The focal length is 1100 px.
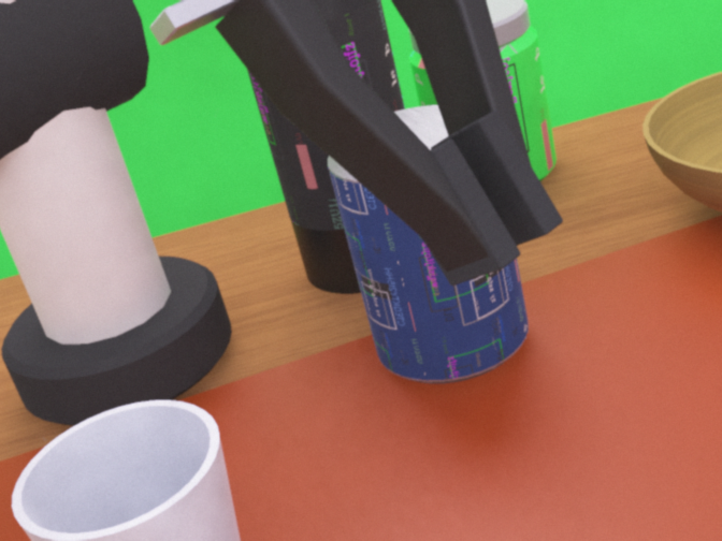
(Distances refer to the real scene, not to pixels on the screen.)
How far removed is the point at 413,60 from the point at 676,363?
0.853ft

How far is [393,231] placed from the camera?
1.516 ft

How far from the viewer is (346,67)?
0.291 m

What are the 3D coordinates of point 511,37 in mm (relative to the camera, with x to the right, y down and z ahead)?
(85, -132, 619)

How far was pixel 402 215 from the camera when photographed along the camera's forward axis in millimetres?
317

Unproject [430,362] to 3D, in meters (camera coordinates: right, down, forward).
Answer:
(0.031, 0.041, 0.493)

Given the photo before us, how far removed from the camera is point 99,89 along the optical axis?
499 millimetres

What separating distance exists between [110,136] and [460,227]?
0.872ft

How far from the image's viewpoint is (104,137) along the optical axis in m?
0.515

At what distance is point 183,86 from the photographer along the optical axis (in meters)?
0.876

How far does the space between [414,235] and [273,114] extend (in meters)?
0.137

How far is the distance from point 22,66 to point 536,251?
0.925 feet

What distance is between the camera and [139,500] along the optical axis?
398 millimetres

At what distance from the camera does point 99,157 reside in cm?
51.1

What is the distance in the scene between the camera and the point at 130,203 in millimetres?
533

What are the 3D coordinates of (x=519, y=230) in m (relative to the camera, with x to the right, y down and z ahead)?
(0.047, -0.012, 0.321)

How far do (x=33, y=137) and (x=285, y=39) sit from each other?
239mm

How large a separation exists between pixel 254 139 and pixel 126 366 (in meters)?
0.414
